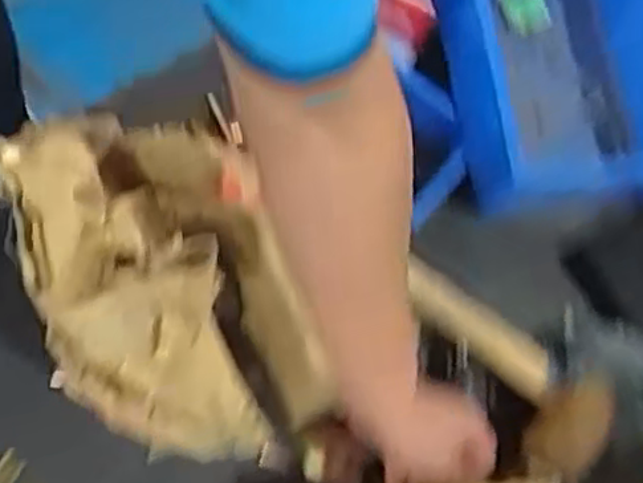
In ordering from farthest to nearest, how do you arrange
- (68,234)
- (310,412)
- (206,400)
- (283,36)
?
(310,412), (206,400), (68,234), (283,36)

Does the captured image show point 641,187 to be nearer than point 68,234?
No

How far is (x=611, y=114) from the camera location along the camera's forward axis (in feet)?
2.626

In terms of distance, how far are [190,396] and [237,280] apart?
115 mm

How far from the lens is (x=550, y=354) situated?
719 millimetres

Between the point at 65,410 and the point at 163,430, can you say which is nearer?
the point at 163,430

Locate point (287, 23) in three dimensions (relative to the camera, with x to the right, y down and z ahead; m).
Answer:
(-0.016, -0.098, 0.380)

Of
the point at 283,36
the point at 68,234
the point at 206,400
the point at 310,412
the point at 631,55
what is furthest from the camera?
the point at 631,55

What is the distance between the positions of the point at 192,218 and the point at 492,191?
10.09 inches

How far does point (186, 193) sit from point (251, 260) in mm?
78

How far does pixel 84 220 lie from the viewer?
582 mm

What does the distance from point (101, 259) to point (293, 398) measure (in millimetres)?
200

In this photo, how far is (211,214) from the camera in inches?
27.13

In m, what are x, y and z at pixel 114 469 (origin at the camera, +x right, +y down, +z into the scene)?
(-0.184, 0.202, 0.745)

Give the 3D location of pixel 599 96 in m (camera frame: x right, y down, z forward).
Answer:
(0.265, -0.139, 0.826)

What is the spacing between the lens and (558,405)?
71.4cm

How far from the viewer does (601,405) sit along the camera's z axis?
2.306 ft

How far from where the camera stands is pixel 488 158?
0.723 meters

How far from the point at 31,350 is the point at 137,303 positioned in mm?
266

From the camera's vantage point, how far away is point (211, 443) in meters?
0.692

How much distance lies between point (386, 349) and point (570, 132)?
15.22 inches

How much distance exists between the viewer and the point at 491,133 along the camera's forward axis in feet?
2.358

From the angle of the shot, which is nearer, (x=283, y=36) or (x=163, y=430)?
(x=283, y=36)
